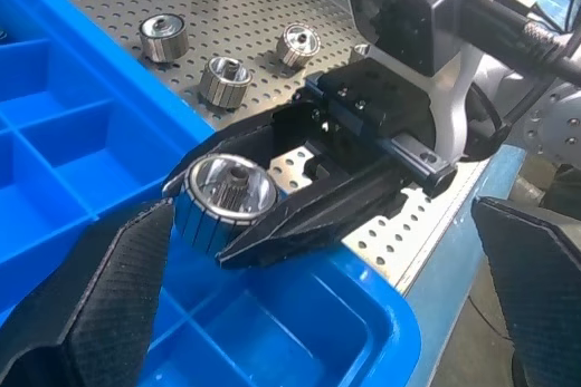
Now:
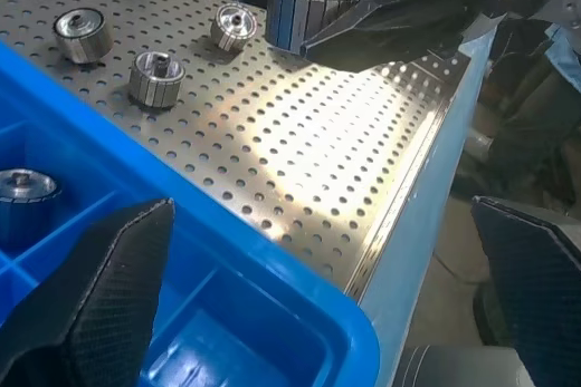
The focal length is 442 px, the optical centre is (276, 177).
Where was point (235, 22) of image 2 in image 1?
[300, 40]
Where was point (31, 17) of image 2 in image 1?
[120, 19]
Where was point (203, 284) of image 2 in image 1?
hidden
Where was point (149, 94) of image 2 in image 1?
[217, 94]
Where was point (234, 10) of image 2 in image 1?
[300, 29]
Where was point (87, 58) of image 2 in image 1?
[165, 58]
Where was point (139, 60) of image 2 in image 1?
[212, 63]
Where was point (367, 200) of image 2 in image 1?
[413, 217]
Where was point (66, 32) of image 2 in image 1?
[150, 33]
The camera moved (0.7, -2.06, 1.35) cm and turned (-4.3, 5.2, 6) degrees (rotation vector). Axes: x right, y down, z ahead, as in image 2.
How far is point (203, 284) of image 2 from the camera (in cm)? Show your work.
Same point in image 1: hidden, so can't triangulate
Depth ~ 18.0 cm
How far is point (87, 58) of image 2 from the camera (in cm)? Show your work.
Same point in image 1: (165, 58)
Lens distortion: small
Corrected for the turn = (165, 58) rotated by (4.3, -5.2, -6) degrees = (104, 33)
Disparity in y = 33 - 58 = -25 px
Pixels from centre = 33 - 177 = -144 px
Depth = (focal length * move down - pixels from centre * move ahead) / disparity = (442 * (-2.06) - (-144) * 1.35) / (-25) = (-910.52 - (-194.4)) / (-25) = -716.12 / (-25) = 28.6 cm
